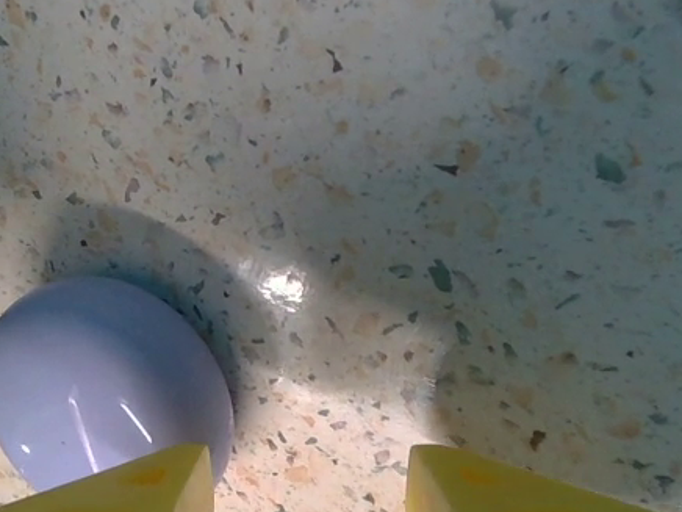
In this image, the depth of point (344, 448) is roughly 10.9 cm.
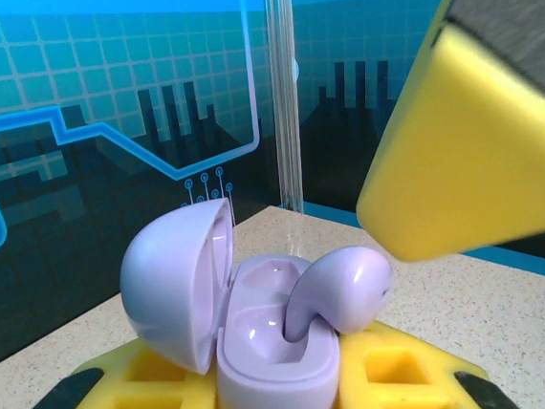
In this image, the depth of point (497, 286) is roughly 52.7 cm.
